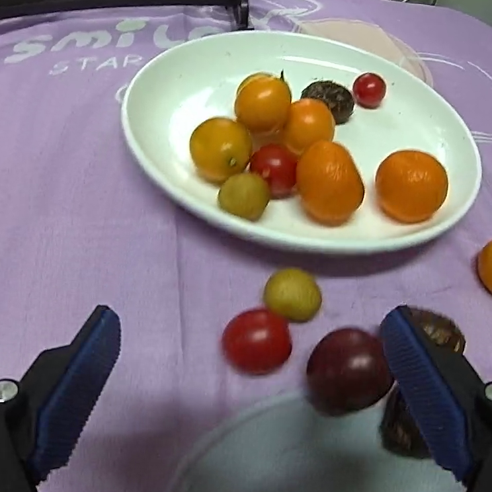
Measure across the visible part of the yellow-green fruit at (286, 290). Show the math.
Physical span ≈ 2.8 cm
Edges: (268, 279), (319, 309)
Span in the image = √((319 - 268)² + (309 - 279)²) = 59 px
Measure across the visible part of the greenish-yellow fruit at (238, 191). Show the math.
Physical span ≈ 2.6 cm
Edges: (222, 184), (267, 205)
Span in the image = √((267 - 222)² + (205 - 184)²) = 50 px
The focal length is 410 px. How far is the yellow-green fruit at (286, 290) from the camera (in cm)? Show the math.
Distance = focal length · physical span / span in the image = 410 · 2.8 / 59 = 19.5 cm
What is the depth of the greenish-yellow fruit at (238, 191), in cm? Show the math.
Distance = focal length · physical span / span in the image = 410 · 2.6 / 50 = 21.3 cm
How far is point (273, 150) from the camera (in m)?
0.23
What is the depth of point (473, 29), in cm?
50.6
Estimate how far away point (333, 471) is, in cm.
14.4
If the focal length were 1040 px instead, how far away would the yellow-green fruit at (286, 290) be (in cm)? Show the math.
Distance = focal length · physical span / span in the image = 1040 · 2.8 / 59 = 49.4 cm
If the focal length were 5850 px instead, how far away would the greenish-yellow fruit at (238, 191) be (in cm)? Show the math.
Distance = focal length · physical span / span in the image = 5850 · 2.6 / 50 = 304.2 cm
